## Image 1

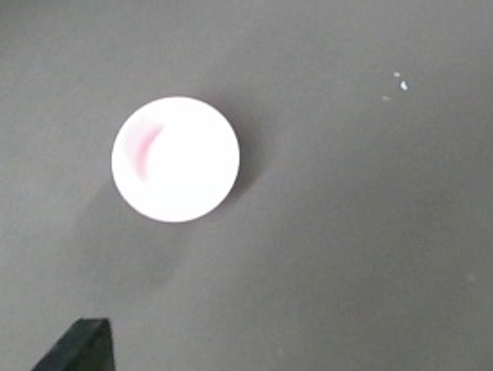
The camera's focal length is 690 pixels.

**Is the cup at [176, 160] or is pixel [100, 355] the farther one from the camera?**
cup at [176, 160]

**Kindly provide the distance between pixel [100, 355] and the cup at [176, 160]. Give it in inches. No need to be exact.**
14

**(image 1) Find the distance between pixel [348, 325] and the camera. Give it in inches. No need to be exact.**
21

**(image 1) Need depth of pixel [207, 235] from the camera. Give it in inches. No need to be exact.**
21

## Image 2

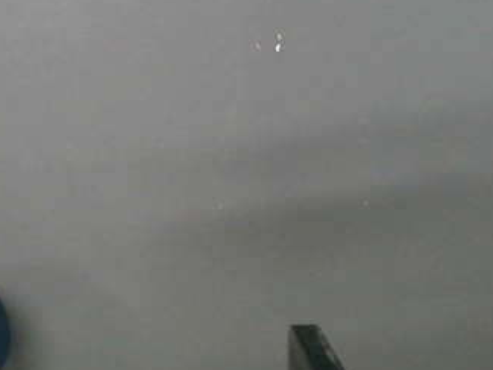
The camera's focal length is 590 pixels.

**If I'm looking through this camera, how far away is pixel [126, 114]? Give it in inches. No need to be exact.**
22

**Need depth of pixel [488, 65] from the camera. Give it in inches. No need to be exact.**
23

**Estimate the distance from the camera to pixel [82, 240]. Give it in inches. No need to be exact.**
23

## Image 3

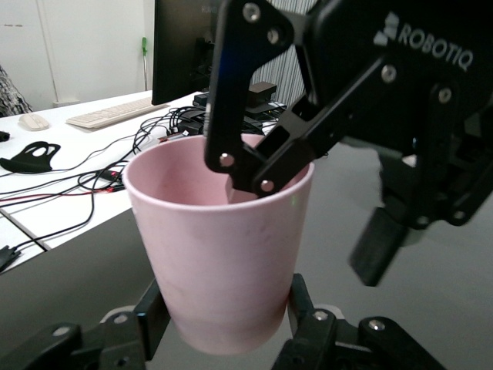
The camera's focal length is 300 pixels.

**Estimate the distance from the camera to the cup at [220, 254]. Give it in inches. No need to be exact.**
4

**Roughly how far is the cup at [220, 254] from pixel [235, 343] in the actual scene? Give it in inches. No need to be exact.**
2

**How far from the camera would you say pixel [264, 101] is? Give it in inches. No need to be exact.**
53

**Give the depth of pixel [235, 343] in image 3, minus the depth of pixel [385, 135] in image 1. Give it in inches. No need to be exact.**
-17

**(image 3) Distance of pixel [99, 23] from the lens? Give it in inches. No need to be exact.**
84

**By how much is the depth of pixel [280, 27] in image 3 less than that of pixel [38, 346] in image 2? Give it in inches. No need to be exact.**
21

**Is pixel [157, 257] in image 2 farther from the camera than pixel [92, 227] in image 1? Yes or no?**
yes

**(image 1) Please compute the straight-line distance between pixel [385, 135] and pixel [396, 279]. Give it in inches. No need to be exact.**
5

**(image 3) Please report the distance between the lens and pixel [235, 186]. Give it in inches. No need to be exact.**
5

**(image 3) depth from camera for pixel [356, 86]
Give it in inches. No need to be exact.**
4

